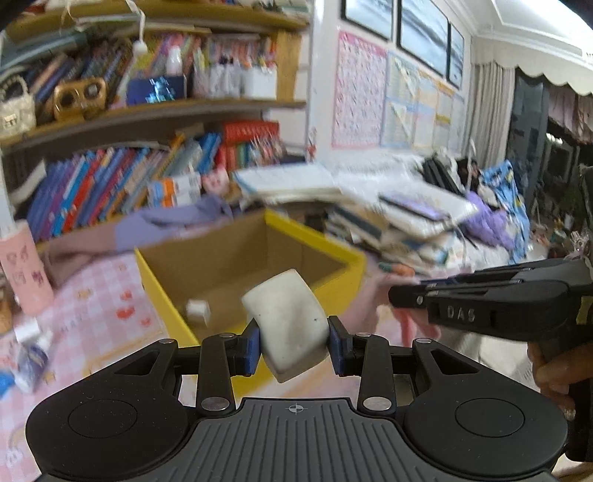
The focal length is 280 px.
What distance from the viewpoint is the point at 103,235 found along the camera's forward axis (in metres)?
0.519

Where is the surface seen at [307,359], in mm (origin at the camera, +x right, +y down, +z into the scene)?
(5, 50, 129)

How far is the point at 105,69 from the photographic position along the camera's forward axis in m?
0.453

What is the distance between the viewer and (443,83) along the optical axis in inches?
79.45

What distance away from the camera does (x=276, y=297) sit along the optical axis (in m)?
0.144

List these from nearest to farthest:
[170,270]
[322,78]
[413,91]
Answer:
[170,270] → [322,78] → [413,91]

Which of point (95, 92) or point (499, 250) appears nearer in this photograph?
point (95, 92)

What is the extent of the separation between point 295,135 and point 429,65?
1.706 m

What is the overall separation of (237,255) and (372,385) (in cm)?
43.1

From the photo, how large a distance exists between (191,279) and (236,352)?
1.188 ft

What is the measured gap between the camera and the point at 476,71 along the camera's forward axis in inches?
94.48

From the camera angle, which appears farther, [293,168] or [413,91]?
[413,91]

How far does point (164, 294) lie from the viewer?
0.859 ft

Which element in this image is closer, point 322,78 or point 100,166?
point 100,166

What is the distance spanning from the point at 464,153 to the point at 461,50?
137.9 centimetres

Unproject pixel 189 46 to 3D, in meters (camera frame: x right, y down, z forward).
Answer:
(-0.303, -0.586, 0.566)

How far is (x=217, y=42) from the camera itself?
627 millimetres

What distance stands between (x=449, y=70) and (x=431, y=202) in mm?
2495

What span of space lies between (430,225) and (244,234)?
34.8 cm

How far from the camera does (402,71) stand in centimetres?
155.3

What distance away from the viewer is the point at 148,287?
334 millimetres

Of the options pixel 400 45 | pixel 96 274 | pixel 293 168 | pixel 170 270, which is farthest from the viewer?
pixel 400 45

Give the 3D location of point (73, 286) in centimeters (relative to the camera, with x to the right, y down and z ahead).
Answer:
(-46.1, 6.3, 43.0)
